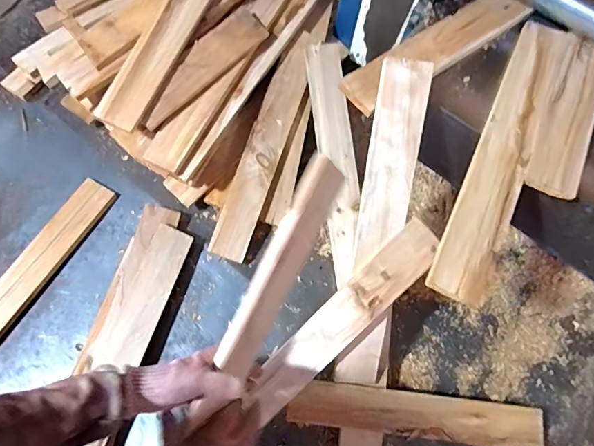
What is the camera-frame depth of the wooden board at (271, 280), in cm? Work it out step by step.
Edges: (331, 162), (228, 374)
True size across the view: about 30.9 cm
Size in the image = sqrt((331 - 228)^2 + (374 - 162)^2) = 236 px
Focal length: about 390 px
Depth = focal length * true size / size in the image = 390 * 30.9 / 236 = 51.1 cm
